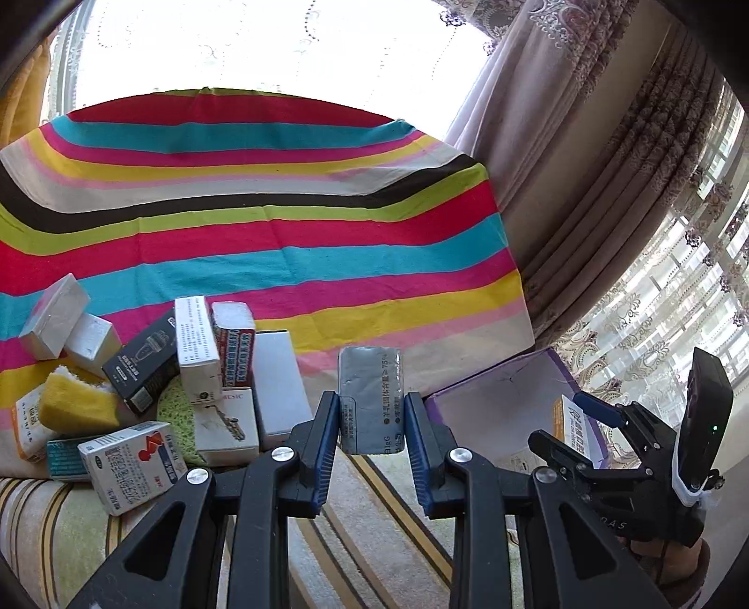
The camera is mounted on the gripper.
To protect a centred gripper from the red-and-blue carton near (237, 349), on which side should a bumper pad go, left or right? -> left
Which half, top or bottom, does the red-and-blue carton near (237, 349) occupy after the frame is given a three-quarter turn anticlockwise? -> top
